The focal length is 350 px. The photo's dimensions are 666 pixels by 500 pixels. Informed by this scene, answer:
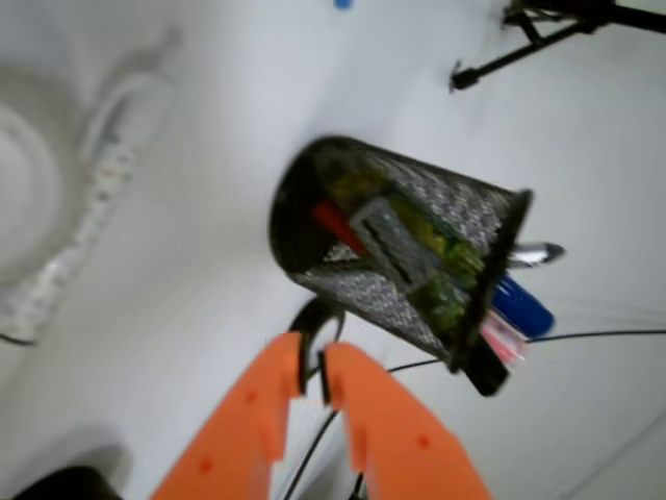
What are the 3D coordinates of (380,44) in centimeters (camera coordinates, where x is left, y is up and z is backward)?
(-2.0, 11.9, -20.1)

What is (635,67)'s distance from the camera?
0.391 metres

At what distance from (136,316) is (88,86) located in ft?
0.245

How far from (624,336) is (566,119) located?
348 millimetres

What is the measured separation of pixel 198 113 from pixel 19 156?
2.17 inches

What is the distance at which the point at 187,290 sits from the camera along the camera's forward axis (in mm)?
143

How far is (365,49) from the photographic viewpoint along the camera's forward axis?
18.9cm

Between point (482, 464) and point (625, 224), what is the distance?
2.107ft

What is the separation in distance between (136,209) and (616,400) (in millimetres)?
766

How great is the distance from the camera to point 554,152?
47.3 centimetres

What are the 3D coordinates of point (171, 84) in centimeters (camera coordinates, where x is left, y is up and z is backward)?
(4.8, 4.8, -9.9)

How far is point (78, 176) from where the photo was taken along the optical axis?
0.259ft

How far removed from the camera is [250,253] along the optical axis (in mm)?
169

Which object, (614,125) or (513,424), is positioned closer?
(614,125)

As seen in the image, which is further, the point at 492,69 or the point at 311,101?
the point at 492,69

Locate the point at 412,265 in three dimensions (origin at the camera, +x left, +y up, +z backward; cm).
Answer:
(-3.0, -0.4, -15.8)

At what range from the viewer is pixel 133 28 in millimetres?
92

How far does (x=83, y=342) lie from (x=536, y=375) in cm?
71.7

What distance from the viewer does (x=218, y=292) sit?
16.0 centimetres

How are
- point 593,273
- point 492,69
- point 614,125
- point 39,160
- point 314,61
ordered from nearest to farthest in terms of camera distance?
point 39,160 < point 314,61 < point 492,69 < point 614,125 < point 593,273

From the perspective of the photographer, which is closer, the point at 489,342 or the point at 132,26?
the point at 132,26

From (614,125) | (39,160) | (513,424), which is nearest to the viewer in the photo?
(39,160)

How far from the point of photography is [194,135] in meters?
0.119
